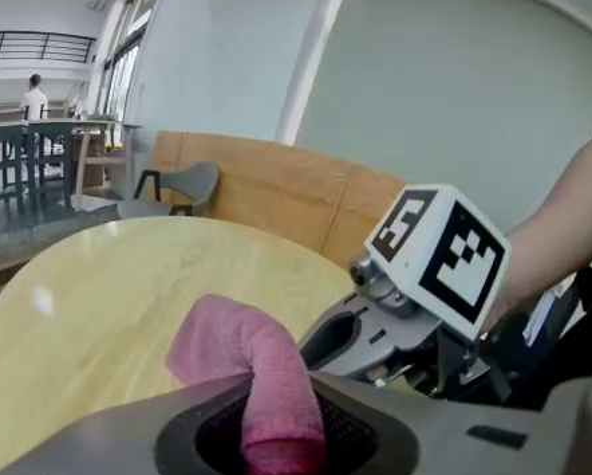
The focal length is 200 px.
(1) Tell me how far it is between the spot at pixel (311,295) and the spot at pixel (152,310). Give it in inches.
Solution: 9.3 in
(2) Quick one: depth of the spot at pixel (367,325)? Give it in inches.
Solution: 5.2 in
(3) How much farther than the spot at pixel (256,415) is the spot at pixel (196,275) from the camera? Give it in inches.
Solution: 8.6 in
(4) What depth would a depth sensor at the camera report for the spot at pixel (311,295)? Give it in inches.
Solution: 12.8 in
(5) I'm trying to figure out if the spot at pixel (244,389) or the spot at pixel (152,310) is closer to the camera. Which?
Solution: The spot at pixel (244,389)
(6) The spot at pixel (448,381) is how far from the camera? Give it in inches.
Solution: 3.6 in
